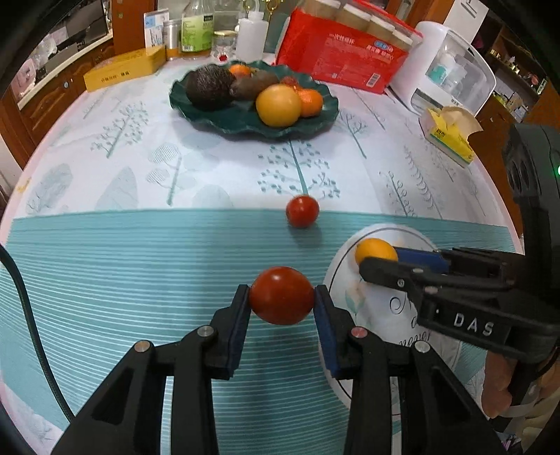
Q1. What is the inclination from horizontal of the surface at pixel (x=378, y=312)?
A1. 0°

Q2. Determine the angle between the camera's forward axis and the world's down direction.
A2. 31°

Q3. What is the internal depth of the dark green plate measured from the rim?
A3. 0.020 meters

